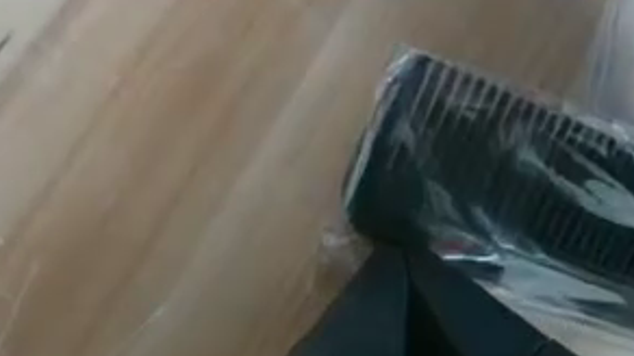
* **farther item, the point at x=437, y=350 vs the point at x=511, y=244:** the point at x=511, y=244
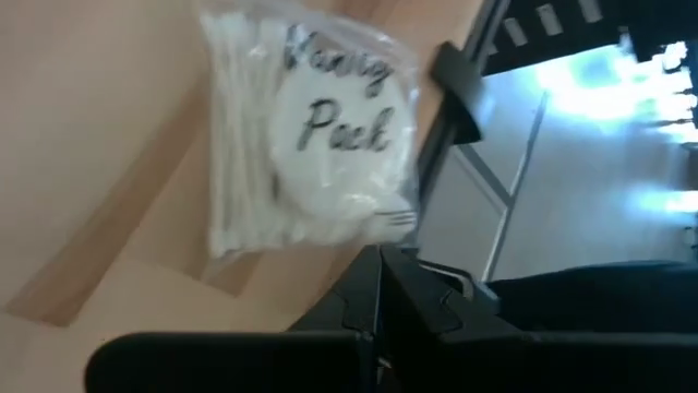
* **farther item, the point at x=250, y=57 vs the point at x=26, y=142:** the point at x=250, y=57
